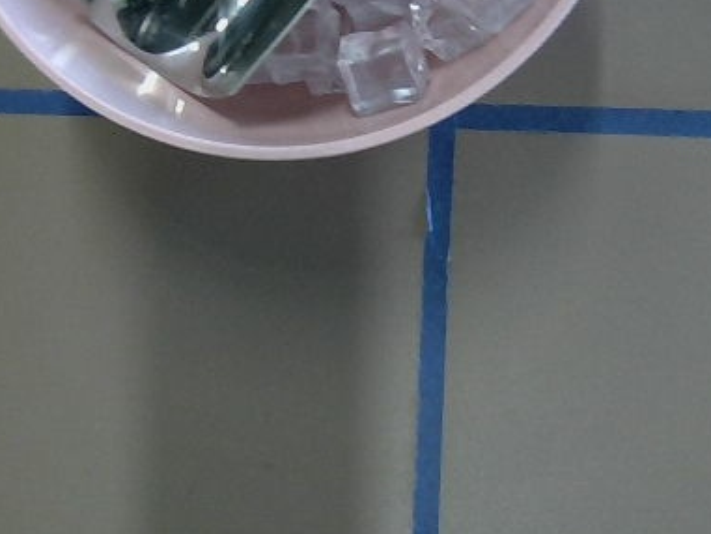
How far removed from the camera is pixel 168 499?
35.6 cm

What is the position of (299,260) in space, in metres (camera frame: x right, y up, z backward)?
(-0.022, 0.003, -0.338)

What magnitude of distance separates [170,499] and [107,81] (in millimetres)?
177

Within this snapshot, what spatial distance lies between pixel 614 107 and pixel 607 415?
116 mm

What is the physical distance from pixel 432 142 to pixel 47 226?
157 mm

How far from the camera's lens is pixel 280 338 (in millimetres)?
343

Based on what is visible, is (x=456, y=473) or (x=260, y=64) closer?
(x=260, y=64)

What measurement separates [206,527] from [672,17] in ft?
0.877

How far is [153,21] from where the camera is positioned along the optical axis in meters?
0.267

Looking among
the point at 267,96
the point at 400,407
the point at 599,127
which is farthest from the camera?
the point at 400,407

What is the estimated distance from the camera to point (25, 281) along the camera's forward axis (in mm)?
353

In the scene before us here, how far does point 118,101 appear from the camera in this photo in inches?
9.85

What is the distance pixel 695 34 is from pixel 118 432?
27.1cm

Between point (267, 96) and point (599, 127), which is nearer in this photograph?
point (267, 96)

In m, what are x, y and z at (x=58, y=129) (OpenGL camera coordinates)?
(-0.118, 0.055, -0.345)

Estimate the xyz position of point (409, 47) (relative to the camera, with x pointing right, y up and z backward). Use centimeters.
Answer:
(1.8, 7.2, -27.8)

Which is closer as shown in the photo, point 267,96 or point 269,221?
point 267,96

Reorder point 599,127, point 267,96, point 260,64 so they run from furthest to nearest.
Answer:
point 599,127 > point 267,96 > point 260,64

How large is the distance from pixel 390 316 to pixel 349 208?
1.76 inches

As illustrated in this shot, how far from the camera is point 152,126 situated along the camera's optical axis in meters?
0.247

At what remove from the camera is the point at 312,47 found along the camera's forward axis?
27.7 centimetres

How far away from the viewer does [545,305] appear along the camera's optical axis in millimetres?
328

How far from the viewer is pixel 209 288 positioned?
1.128 feet
